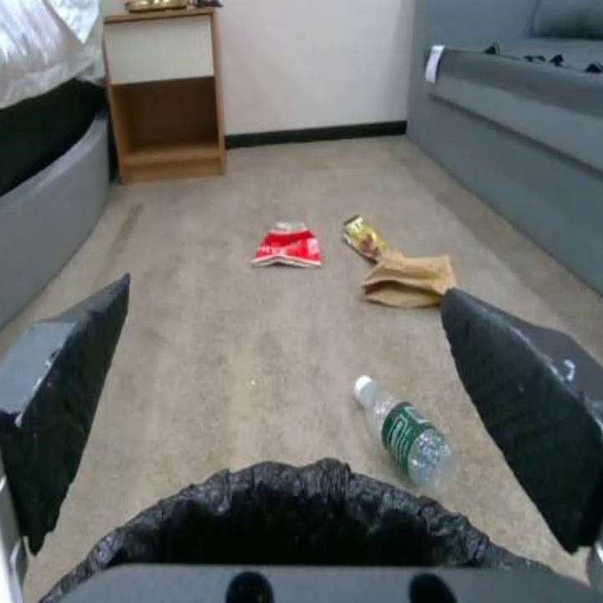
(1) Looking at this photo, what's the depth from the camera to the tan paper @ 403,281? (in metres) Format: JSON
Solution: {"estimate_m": 0.832}
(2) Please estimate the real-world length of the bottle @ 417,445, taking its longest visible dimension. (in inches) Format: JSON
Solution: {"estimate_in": 6.7}
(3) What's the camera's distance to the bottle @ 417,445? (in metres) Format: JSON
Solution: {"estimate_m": 0.508}
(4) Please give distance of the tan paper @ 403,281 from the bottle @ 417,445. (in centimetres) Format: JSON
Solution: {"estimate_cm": 37.6}
